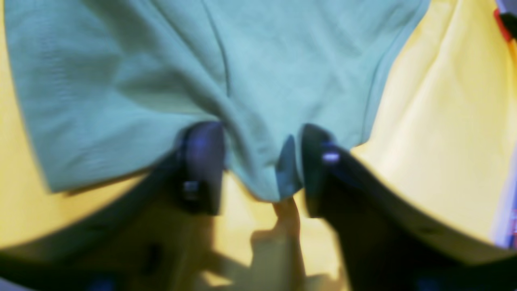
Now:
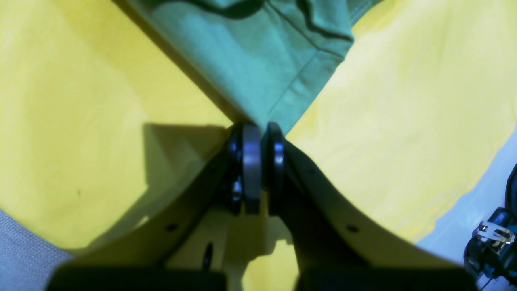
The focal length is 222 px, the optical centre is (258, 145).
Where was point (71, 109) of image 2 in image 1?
out of view
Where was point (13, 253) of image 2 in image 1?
out of view
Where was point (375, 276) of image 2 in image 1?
on the gripper
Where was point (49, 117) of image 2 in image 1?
out of view
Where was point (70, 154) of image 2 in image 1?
out of view
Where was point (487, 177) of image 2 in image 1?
out of view
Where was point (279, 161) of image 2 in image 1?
moved
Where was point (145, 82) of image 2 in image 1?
out of view
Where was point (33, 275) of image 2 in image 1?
out of view
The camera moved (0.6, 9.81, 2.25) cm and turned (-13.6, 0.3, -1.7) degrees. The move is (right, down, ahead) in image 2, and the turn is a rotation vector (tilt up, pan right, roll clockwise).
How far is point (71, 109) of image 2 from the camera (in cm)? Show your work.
Match in image 1: out of view, so can't triangulate
Depth by eye ~ 9.8 cm
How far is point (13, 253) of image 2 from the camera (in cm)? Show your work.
Match in image 1: out of view, so can't triangulate
Depth by eye ~ 10.4 cm
